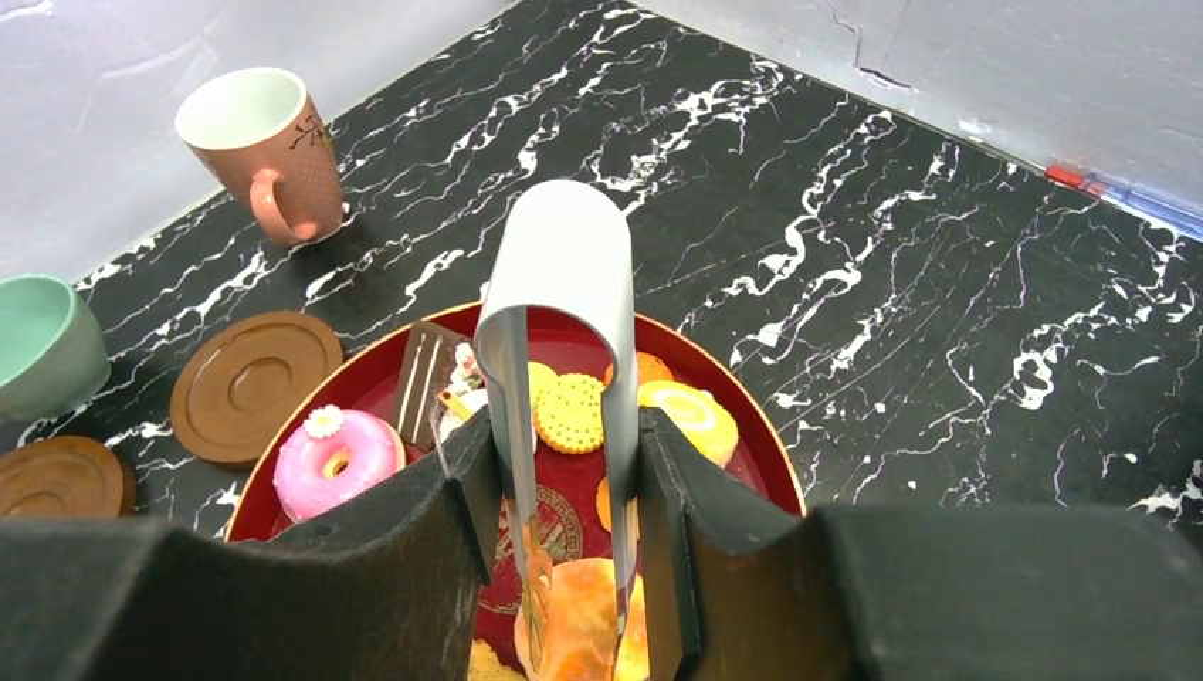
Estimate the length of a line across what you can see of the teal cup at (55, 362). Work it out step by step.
Actual size ≈ 8.5 cm
Opposite edges: (55, 278), (55, 414)
Apparent size = 414 - 278 = 136 px
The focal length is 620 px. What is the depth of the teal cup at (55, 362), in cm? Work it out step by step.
Depth = focal length × actual size / apparent size = 620 × 8.5 / 136 = 38.8 cm
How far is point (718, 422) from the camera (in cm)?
32.0
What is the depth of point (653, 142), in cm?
50.6
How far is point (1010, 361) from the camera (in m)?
0.381
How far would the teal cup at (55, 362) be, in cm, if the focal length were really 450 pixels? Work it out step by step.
Depth = focal length × actual size / apparent size = 450 × 8.5 / 136 = 28.1 cm
